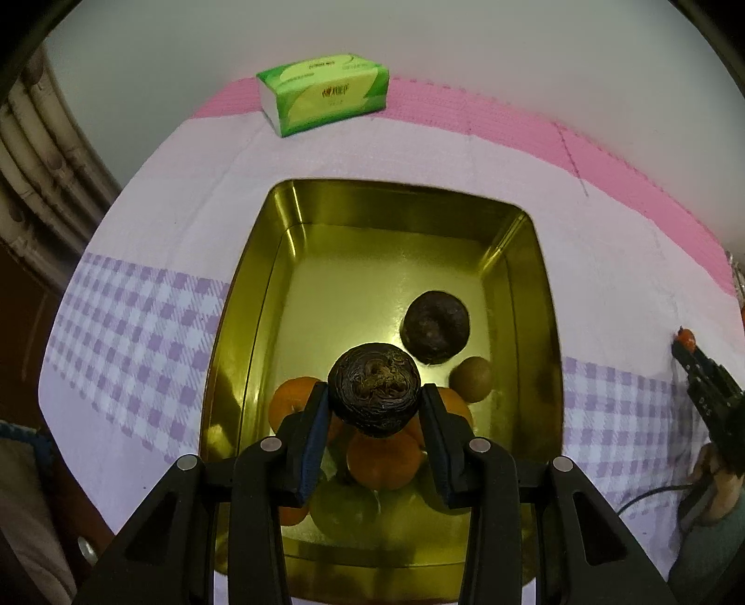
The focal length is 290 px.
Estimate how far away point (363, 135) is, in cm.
26.3
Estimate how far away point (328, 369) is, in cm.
17.0
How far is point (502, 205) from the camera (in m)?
0.17
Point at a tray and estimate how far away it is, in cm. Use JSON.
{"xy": [335, 263], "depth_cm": 19.7}
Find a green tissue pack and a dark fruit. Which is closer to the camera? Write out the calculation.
Green tissue pack: at (303, 95), depth ~ 22.2 cm
Dark fruit: at (436, 328), depth ~ 15.9 cm
Compare the depths: 15.9 < 22.2
Closer to the camera: dark fruit
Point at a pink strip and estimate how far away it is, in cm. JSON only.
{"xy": [446, 108], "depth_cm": 29.9}
